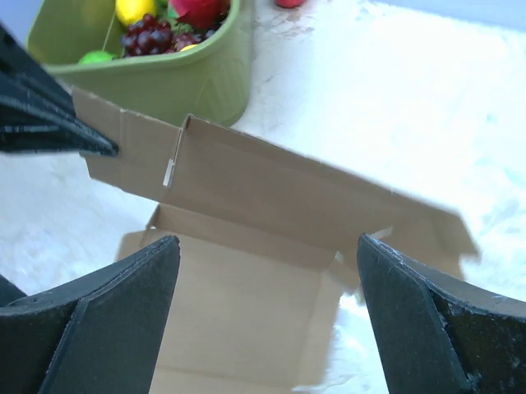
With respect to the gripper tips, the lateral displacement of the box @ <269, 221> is 0.1 cm to the right.
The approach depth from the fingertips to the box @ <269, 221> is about 9.8 cm.
